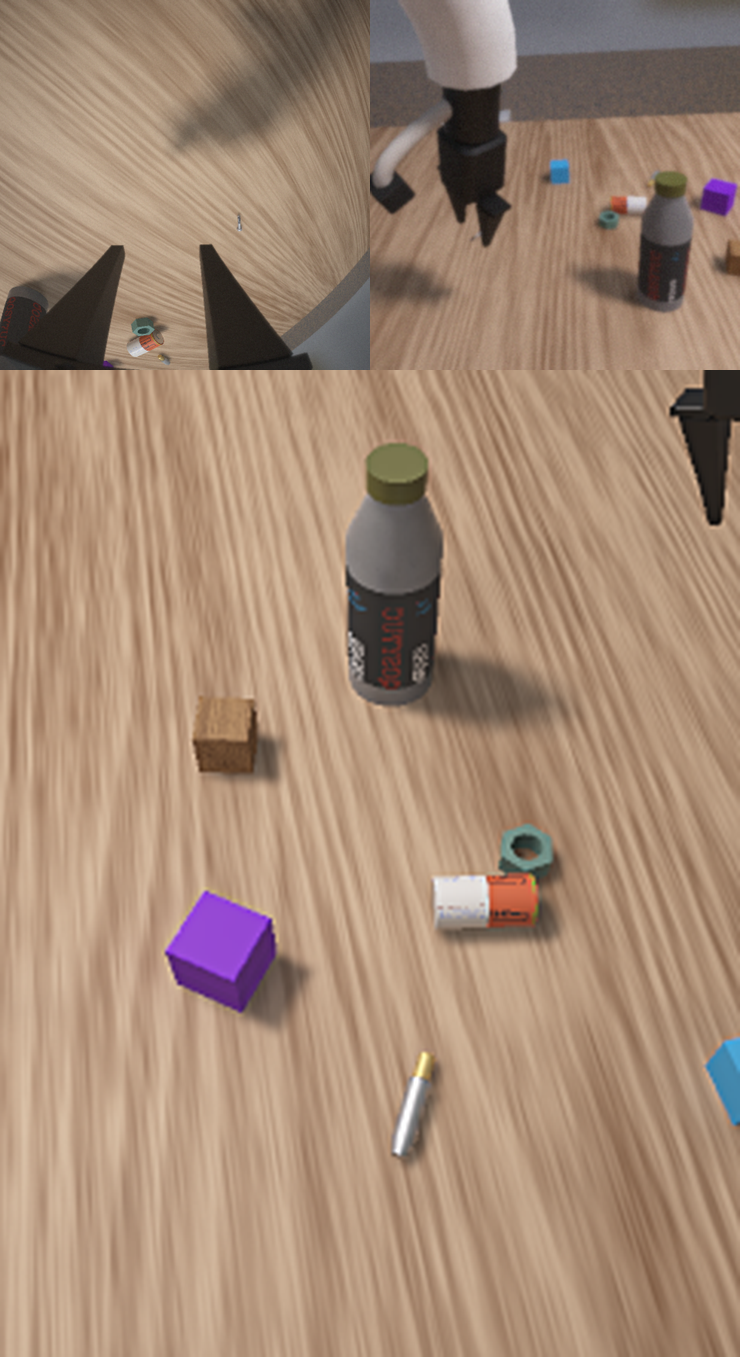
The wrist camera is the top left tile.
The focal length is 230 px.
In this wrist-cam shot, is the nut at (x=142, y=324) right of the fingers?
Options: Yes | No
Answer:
No
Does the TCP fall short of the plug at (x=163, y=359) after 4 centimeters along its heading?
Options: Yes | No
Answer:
Yes
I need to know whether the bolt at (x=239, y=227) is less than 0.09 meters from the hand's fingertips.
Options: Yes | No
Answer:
No
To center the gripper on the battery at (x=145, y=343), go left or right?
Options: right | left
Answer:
left
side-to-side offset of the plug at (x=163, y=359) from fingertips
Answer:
left: 1.6 centimeters
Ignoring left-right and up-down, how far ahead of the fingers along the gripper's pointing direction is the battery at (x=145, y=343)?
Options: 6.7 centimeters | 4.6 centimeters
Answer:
6.7 centimeters
